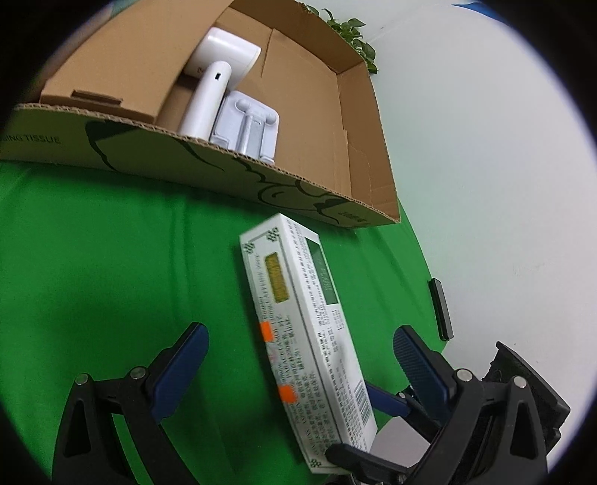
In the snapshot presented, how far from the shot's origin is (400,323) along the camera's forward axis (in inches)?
13.02

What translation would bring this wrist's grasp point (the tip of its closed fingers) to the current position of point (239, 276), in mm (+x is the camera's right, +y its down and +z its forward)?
(-46, -21, 38)

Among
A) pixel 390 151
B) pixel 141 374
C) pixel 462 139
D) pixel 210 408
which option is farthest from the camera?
pixel 390 151

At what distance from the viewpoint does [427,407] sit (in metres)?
0.067

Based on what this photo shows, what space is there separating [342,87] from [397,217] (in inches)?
11.61

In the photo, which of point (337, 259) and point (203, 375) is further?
point (337, 259)

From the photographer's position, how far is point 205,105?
135 mm

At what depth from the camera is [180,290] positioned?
5.19 inches

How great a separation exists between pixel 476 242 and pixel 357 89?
1.684 ft

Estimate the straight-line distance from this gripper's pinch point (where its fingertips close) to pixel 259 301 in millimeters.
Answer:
31

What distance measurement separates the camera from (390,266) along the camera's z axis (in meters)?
0.380

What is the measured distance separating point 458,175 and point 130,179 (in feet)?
2.531

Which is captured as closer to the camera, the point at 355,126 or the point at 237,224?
the point at 237,224

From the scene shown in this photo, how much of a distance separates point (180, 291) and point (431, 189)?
0.738 metres

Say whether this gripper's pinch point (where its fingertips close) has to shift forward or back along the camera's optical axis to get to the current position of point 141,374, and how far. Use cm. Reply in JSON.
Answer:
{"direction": "back", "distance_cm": 6.9}

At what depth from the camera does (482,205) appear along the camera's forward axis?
498 millimetres

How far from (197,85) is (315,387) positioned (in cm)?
24.0

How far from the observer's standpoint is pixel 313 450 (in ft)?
0.376

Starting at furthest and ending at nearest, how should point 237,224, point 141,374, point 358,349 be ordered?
point 358,349 > point 237,224 > point 141,374

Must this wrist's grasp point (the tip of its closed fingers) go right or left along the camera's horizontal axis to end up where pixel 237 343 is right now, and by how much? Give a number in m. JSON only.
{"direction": "left", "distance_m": 0.043}

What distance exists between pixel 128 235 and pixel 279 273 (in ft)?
0.339

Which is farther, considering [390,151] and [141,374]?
[390,151]

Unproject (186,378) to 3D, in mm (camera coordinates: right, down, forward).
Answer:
(-49, 51, 79)

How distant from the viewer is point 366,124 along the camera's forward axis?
0.318 metres

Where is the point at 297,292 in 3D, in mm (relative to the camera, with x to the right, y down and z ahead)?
(-2, 20, 135)

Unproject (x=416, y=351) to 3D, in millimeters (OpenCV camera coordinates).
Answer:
(50, 40, 83)

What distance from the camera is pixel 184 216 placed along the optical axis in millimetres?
150
